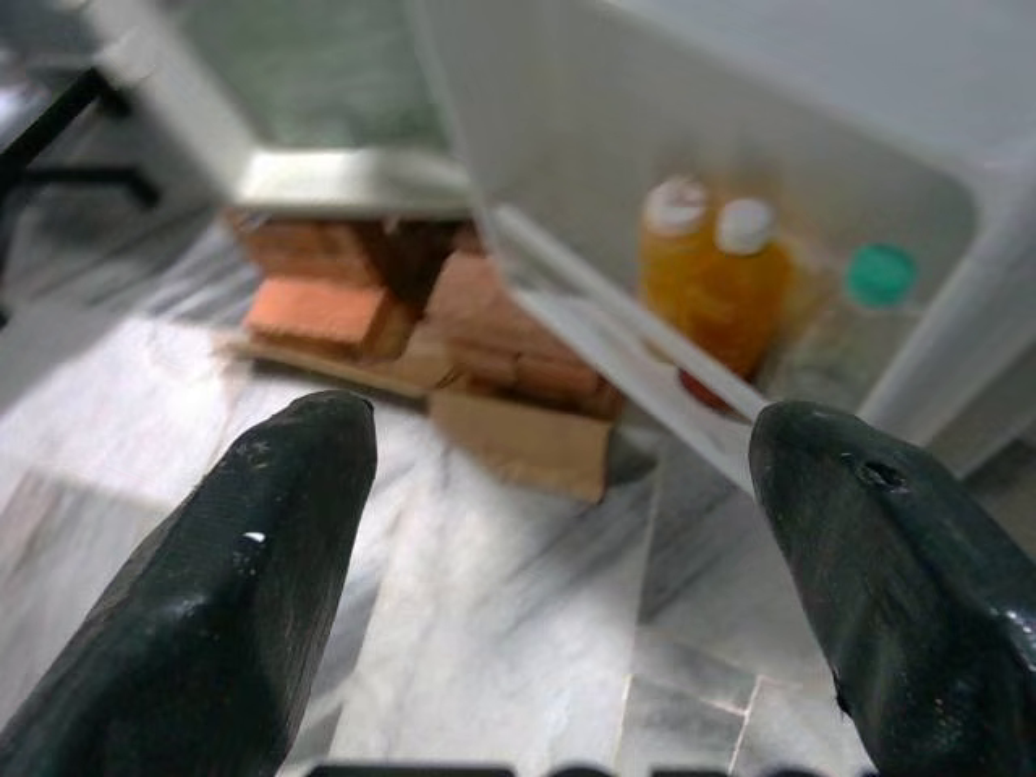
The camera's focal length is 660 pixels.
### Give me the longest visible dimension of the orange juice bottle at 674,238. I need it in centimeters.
About 9.9 cm.

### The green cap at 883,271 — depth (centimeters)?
About 32.1 cm.

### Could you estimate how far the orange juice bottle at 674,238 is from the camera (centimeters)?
About 41.5 cm.

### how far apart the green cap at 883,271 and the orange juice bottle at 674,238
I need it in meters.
About 0.129 m.

